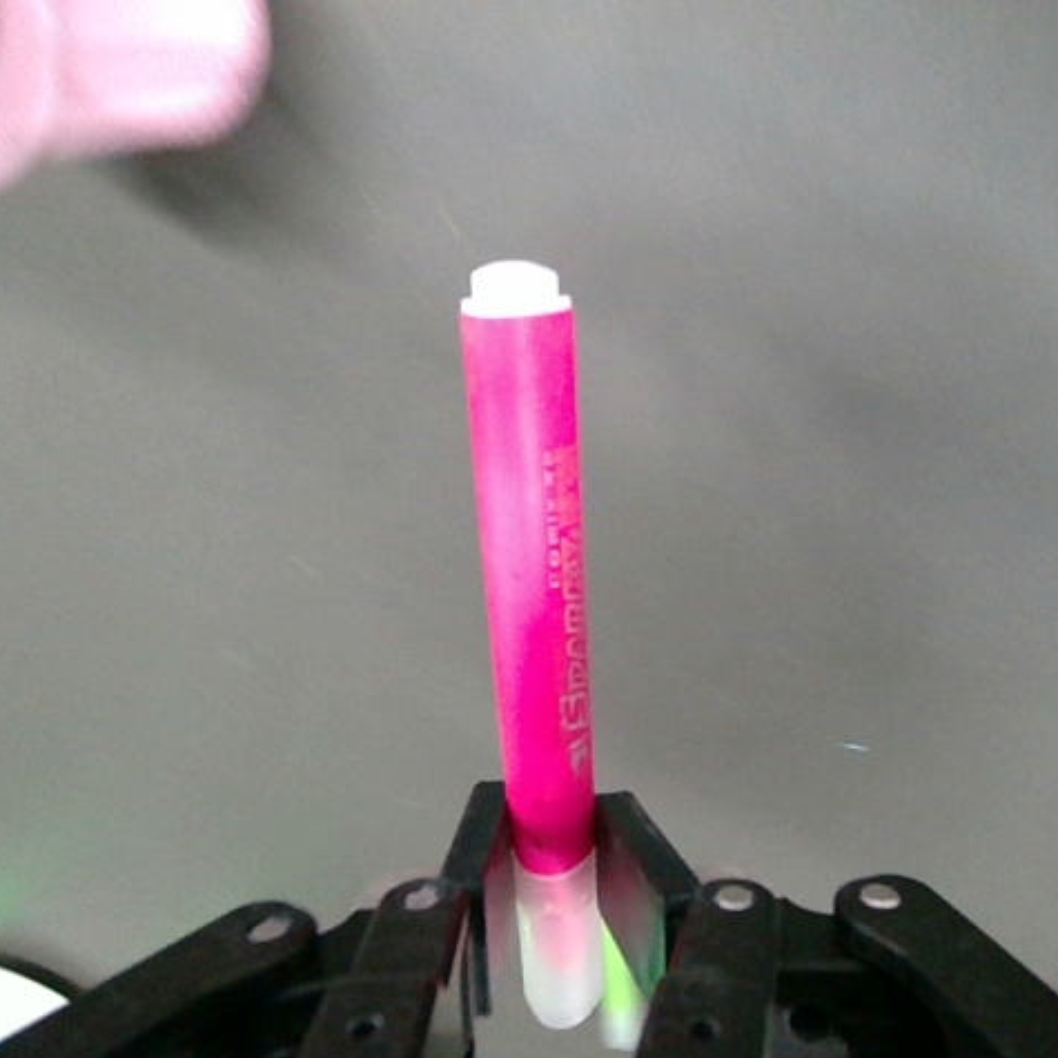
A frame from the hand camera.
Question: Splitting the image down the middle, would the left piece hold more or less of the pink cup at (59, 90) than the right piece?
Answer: More

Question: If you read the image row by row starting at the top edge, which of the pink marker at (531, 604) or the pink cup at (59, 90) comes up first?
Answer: The pink cup

